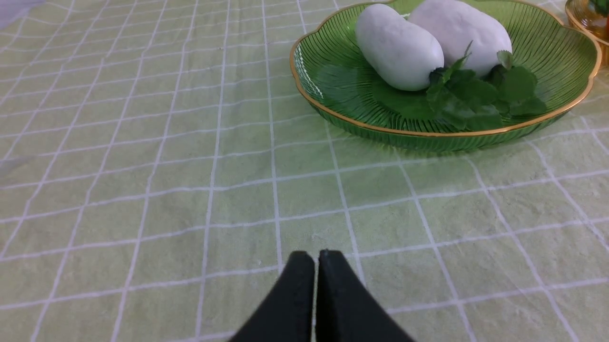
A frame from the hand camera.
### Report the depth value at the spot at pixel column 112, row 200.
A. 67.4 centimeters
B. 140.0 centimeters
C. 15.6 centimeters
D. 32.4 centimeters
D

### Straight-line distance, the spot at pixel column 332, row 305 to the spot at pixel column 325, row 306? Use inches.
0.4 inches

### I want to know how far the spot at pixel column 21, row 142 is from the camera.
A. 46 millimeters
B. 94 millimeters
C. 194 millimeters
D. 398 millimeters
D

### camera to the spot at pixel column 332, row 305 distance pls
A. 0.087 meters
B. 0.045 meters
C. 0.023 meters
A

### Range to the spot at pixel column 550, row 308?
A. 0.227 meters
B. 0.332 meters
A

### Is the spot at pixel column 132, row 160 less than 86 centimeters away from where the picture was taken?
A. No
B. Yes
B

